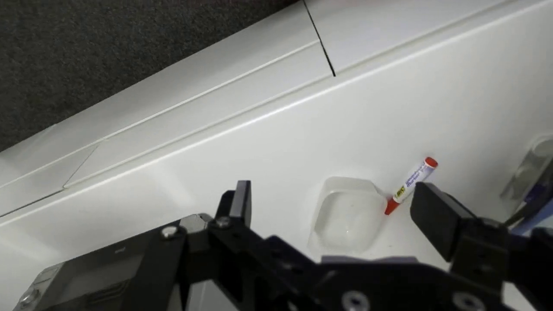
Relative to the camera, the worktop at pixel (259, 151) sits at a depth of 0.505 m.
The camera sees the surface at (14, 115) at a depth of 1.503 m.
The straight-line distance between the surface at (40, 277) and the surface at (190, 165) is 0.456 m.
